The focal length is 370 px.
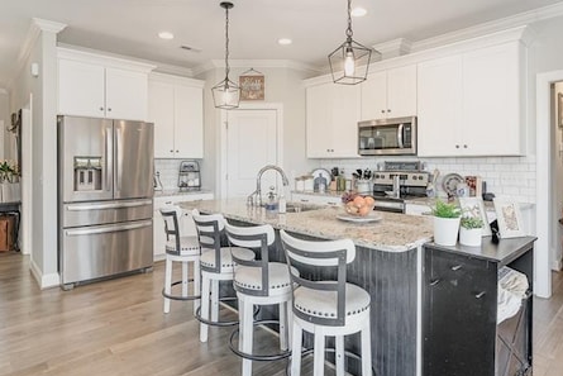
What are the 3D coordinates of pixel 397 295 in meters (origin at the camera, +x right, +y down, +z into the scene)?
(0.63, 0.57, 2.02)

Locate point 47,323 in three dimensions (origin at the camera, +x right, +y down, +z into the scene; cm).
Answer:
(-191, 110, 320)

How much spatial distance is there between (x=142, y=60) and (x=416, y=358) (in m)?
5.07

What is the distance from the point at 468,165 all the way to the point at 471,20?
1541mm

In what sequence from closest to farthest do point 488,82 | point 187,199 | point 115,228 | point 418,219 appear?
point 418,219 → point 488,82 → point 115,228 → point 187,199

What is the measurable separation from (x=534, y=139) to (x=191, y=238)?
344 cm

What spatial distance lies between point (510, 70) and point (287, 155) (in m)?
2.92

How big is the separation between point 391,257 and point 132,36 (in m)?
3.87

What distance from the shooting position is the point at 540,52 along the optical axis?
3.53m

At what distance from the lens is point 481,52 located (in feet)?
12.0

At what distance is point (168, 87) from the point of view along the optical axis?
529 cm

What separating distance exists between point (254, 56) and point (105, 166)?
2.37m

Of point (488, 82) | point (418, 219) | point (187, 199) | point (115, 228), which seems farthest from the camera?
point (187, 199)

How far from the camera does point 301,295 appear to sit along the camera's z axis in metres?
2.03

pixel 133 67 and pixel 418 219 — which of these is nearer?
pixel 418 219

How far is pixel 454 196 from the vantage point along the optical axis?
13.6 feet

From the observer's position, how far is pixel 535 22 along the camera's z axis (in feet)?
11.6

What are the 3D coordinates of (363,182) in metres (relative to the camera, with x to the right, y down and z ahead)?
(1.04, -0.07, 4.69)

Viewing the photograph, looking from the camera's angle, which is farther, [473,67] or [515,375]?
[473,67]

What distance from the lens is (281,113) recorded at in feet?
17.5

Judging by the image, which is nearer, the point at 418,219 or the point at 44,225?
the point at 418,219

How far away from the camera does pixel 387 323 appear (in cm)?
209

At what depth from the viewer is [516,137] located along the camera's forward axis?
3527 millimetres
